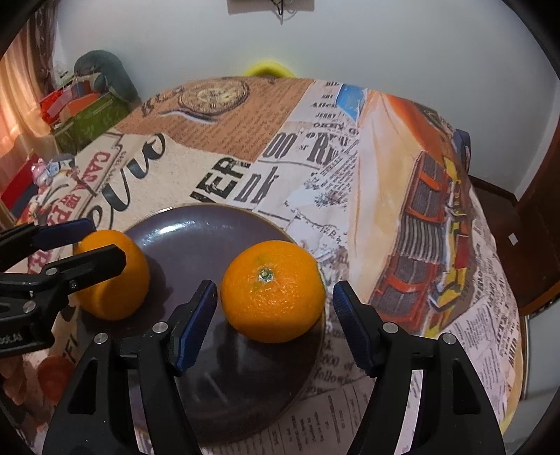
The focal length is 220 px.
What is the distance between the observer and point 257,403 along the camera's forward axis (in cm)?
9.9

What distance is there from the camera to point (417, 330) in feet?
0.406

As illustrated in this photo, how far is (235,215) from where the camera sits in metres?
0.186

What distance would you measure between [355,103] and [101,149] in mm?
443

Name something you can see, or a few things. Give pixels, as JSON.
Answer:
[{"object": "green box", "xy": [91, 119]}]

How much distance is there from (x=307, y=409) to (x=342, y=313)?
7.3 cm

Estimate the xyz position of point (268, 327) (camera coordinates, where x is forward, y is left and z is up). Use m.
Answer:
(0.107, 0.003, -0.050)

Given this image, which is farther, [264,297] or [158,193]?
[158,193]

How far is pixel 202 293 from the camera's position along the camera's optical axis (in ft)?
0.322

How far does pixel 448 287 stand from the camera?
0.451 feet

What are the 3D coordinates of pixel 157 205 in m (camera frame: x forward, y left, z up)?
(0.214, 0.128, 0.029)

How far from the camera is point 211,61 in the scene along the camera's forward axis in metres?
0.856

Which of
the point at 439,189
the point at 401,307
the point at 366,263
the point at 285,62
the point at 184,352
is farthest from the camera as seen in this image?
the point at 285,62

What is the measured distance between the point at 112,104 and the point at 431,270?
5.397 ft

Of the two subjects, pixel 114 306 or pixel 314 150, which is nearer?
pixel 114 306

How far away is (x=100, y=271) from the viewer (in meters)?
0.087

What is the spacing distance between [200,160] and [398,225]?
0.235m

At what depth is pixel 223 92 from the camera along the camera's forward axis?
338 millimetres
